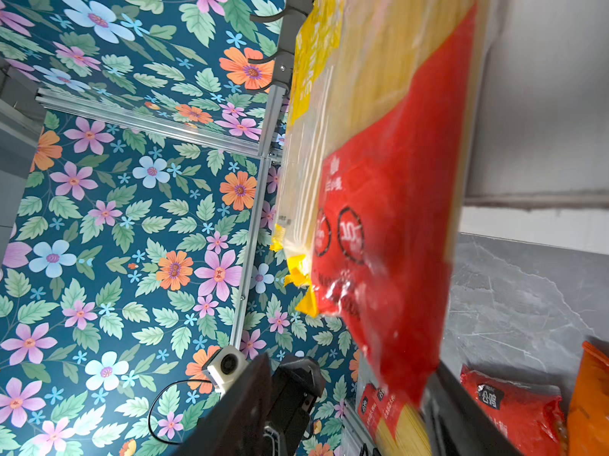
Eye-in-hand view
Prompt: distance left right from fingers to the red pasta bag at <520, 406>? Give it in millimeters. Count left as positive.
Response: -233

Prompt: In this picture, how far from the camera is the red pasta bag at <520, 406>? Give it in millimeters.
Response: 328

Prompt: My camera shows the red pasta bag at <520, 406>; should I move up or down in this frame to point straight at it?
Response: down

